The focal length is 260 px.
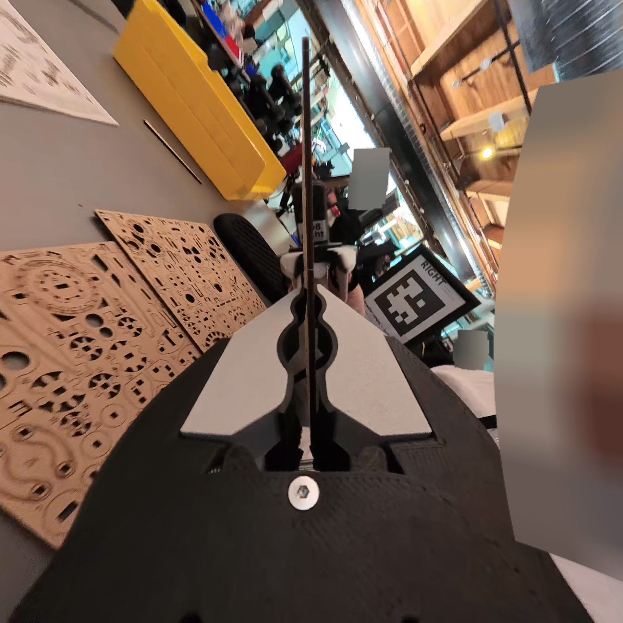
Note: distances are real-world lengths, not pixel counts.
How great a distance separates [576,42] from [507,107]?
203.4 cm

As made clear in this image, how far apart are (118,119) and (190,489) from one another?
446mm

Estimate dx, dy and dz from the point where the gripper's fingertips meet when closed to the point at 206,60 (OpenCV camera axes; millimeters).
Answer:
(-220, -512, 396)

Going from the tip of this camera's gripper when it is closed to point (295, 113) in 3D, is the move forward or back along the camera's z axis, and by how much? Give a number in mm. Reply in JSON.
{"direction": "forward", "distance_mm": 926}

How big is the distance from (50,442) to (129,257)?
147 millimetres

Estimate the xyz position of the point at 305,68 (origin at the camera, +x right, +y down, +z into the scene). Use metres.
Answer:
(-0.003, -0.108, 0.116)

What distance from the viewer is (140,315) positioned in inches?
7.80

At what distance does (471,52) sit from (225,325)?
5644 millimetres

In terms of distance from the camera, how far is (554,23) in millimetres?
1722

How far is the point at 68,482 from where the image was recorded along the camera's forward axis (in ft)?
0.390

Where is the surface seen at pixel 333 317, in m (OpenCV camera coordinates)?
(0.009, 0.002, 0.106)

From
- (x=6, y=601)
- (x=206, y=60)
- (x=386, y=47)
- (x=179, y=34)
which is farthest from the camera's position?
(x=386, y=47)

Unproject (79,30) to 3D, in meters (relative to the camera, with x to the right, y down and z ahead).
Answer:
(-0.328, -0.397, 0.369)

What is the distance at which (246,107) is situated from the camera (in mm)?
962

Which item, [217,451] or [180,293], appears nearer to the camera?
[217,451]

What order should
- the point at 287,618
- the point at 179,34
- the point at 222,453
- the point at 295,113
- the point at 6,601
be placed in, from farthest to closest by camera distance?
the point at 295,113
the point at 179,34
the point at 6,601
the point at 222,453
the point at 287,618

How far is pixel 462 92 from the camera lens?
14.561 ft

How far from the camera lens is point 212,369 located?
0.271 feet

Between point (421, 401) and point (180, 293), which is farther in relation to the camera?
point (180, 293)

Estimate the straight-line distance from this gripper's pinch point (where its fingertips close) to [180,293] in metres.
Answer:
0.152

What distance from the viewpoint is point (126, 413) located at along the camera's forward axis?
154 mm

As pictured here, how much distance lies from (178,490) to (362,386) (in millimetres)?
50

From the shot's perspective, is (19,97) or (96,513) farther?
(19,97)

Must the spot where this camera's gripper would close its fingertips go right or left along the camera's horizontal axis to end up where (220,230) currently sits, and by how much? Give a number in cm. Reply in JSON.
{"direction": "left", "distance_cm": 13.3}

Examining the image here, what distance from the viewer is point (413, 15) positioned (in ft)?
14.646

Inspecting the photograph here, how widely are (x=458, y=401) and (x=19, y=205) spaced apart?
0.267m

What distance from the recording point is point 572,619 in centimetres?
4.0
